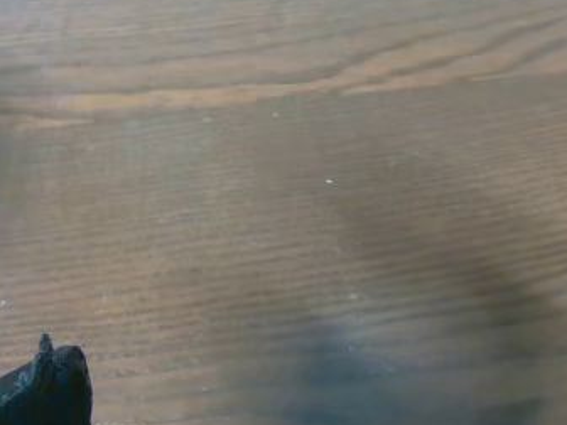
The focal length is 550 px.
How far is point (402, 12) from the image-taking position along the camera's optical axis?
0.349 metres

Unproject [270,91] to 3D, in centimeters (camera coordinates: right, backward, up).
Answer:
(-0.6, -31.4, 6.9)

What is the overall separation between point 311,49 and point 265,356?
19.4cm

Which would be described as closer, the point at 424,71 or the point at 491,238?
the point at 491,238

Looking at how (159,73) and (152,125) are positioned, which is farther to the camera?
(159,73)

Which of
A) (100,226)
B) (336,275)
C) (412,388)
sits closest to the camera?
(412,388)

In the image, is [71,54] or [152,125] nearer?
[152,125]

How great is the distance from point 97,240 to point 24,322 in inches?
1.76

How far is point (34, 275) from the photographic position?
10.14 inches

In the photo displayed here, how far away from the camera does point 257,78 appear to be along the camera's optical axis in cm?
32.2

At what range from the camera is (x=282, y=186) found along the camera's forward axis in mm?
273

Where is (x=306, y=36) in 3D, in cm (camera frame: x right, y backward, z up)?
(1.5, -34.3, 11.1)

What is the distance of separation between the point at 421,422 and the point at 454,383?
0.066 ft

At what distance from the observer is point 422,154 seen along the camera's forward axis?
275 millimetres

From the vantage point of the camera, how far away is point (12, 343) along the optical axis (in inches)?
9.41

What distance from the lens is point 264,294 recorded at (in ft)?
0.783

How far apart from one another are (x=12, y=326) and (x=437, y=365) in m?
0.175

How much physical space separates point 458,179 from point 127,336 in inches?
6.53

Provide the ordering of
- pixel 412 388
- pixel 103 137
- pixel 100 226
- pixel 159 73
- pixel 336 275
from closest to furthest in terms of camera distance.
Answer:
pixel 412 388, pixel 336 275, pixel 100 226, pixel 103 137, pixel 159 73

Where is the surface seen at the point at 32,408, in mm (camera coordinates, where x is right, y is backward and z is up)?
(-36, -87, -29)

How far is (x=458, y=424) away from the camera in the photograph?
0.647 ft

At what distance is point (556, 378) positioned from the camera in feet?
0.660

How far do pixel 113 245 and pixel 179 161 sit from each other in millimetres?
55
